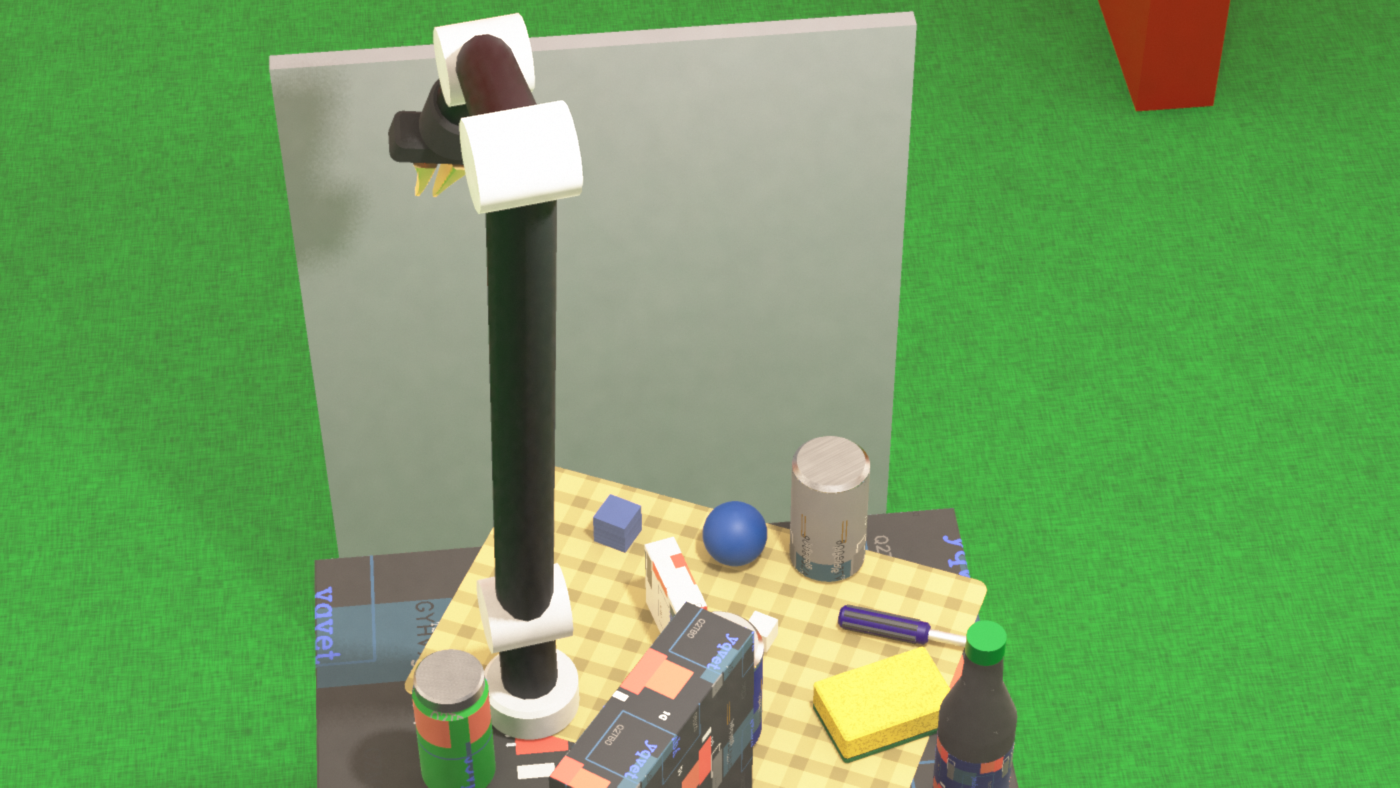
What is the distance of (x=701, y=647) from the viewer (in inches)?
79.54

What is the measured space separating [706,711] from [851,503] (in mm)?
404

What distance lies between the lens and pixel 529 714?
7.509ft

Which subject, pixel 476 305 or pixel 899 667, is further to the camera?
pixel 476 305

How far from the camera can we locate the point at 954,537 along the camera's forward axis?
246.9 cm

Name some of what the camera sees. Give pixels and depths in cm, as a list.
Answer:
- screwdriver [893,626]: 237.3 cm
- jar [453,721]: 219.4 cm

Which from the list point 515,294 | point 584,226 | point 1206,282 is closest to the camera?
point 515,294

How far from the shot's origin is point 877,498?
9.854 feet

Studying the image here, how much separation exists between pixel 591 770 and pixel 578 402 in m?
0.946

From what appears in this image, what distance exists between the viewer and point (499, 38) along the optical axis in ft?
6.976

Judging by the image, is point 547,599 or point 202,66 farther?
point 202,66

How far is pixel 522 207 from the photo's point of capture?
178.5 cm

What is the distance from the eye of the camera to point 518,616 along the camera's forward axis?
2.217 m

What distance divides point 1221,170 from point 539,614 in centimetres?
179.3

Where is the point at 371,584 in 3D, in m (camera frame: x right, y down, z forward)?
(-0.285, 0.165, 2.434)

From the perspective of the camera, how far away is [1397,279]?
3.588 meters

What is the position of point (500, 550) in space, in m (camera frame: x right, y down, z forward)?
(-0.153, 0.120, 2.149)

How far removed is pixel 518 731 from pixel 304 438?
1165mm
